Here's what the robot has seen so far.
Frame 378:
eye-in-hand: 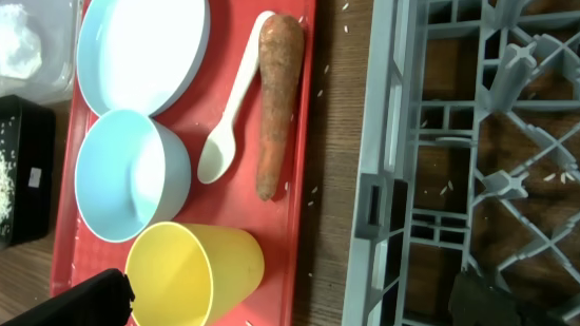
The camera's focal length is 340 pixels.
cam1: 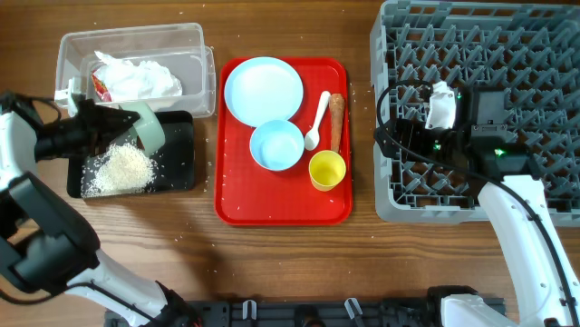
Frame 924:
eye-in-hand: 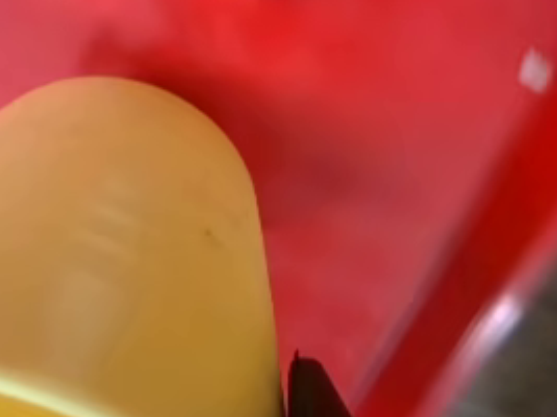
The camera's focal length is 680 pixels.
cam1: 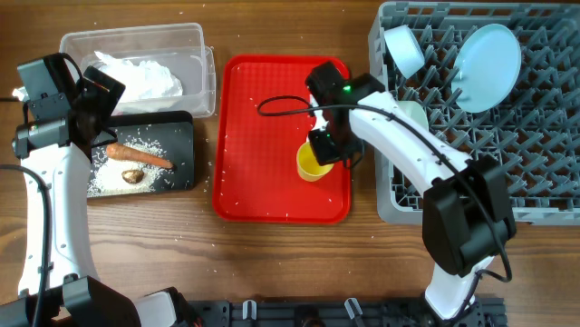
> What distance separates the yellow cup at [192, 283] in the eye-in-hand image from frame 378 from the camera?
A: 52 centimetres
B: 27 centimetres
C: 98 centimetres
B
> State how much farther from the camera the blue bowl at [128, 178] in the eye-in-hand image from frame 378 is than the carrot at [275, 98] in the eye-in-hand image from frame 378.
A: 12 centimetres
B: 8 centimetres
B
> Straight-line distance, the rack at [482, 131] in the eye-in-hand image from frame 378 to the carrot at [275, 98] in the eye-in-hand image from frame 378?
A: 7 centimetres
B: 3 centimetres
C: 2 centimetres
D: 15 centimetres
D
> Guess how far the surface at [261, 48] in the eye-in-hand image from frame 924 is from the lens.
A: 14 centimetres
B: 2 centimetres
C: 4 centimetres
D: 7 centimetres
A
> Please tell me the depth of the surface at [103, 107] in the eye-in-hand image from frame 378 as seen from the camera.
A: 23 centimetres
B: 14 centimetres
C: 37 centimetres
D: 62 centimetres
C
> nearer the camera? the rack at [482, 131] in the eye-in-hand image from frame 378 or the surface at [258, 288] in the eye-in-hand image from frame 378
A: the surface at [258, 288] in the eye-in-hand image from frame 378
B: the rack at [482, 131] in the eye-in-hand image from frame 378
B
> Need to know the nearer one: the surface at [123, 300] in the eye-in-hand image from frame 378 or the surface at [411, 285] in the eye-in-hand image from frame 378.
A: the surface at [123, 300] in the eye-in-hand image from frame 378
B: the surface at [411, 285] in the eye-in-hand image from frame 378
A
